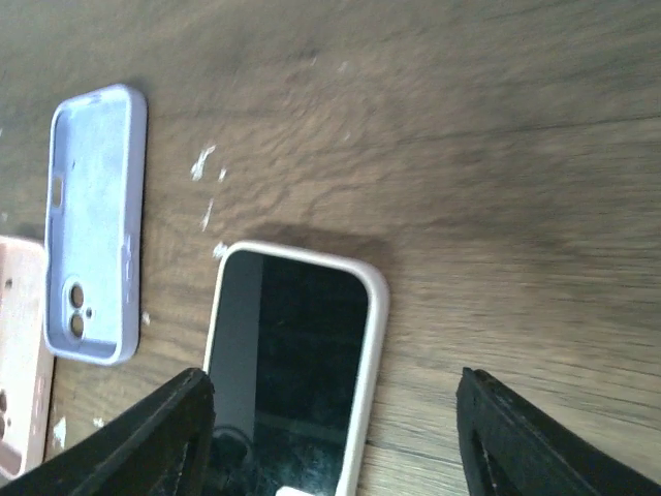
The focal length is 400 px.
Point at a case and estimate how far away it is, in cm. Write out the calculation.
Pixel: (99, 126)
Edges: (89, 360), (99, 90)
Size in pixels = sqrt((99 - 89)**2 + (360 - 90)**2) = 270 px
True size ~ 15.5 cm
Depth = focal length * true size / size in pixels = 400 * 15.5 / 270 = 23.0 cm
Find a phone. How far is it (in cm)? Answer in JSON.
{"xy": [300, 315], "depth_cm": 15.4}
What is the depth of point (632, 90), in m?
0.12
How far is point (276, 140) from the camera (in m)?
0.18
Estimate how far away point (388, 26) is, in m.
0.15
